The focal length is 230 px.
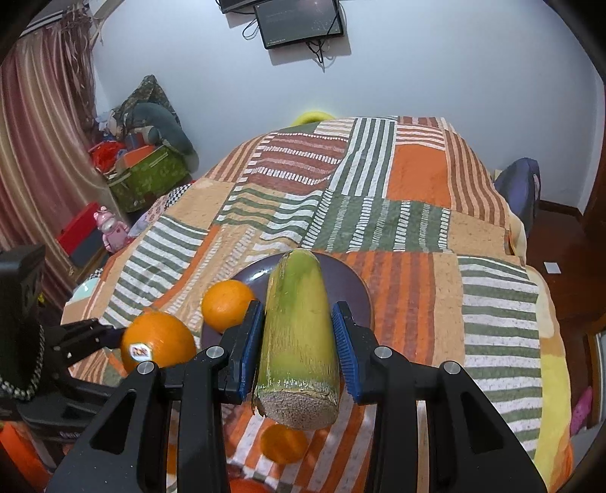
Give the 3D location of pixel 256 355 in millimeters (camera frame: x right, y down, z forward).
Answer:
(-16, 41, 86)

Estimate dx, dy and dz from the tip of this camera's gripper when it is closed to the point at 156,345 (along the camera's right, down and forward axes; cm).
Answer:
(-9.7, 2.8, 0.2)

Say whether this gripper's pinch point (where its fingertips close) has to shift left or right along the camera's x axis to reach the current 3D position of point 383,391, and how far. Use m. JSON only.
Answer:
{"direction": "right", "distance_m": 0.025}

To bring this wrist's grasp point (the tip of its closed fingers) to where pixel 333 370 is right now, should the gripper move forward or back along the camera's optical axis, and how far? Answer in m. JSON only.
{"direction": "back", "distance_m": 0.048}

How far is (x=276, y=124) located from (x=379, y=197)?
42.52 inches

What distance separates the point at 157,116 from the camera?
44.54 inches

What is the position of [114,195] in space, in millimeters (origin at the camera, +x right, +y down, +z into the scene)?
(-1289, -397, 1267)

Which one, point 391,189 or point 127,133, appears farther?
point 127,133

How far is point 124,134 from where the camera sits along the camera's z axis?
3.763ft

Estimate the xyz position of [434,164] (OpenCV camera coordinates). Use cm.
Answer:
(27.1, -17.0, 37.4)

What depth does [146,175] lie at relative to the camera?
1195 mm

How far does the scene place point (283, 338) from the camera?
91 millimetres

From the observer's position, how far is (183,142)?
1.313 meters

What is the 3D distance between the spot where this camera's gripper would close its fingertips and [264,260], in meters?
0.186

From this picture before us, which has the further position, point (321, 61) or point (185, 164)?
point (185, 164)

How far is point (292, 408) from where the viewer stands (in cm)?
7.1

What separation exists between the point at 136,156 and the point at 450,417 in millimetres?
1623

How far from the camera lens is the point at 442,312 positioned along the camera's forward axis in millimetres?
202

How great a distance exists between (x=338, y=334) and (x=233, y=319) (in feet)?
0.527

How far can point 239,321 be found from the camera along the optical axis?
229 millimetres

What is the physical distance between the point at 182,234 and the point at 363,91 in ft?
3.578

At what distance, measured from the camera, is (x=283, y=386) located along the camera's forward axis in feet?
0.228

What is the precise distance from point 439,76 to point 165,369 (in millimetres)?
1352

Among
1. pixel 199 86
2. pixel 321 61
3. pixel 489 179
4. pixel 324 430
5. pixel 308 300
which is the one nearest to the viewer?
pixel 308 300

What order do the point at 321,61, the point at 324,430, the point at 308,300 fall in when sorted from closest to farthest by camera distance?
the point at 308,300 → the point at 324,430 → the point at 321,61

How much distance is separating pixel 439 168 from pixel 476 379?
0.370m

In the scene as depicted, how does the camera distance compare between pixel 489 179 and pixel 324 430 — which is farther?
pixel 489 179
